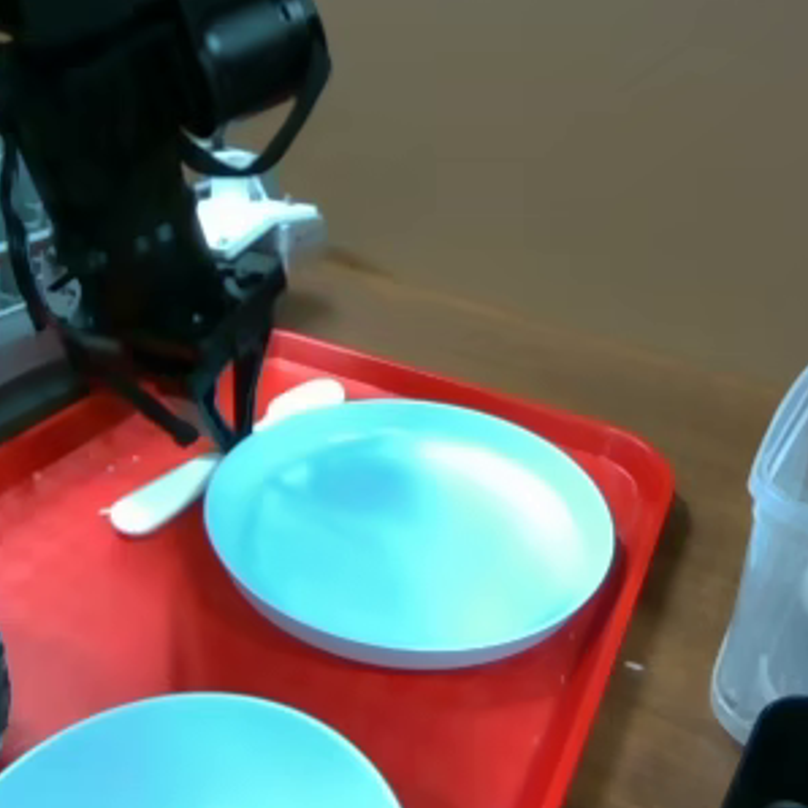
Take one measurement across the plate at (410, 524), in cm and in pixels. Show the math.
Actual span ≈ 18.0 cm
Opposite edges: (210, 534), (614, 534)
Apparent span = 614 - 210 = 404 px
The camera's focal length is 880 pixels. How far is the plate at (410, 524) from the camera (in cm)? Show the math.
Distance from the camera = focal length · actual span / apparent span = 880 · 18.0 / 404 = 39.2 cm
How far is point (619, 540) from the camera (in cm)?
42.2
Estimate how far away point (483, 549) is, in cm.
40.4
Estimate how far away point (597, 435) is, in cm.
48.9
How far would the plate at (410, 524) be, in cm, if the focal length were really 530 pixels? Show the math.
Distance from the camera = focal length · actual span / apparent span = 530 · 18.0 / 404 = 23.6 cm
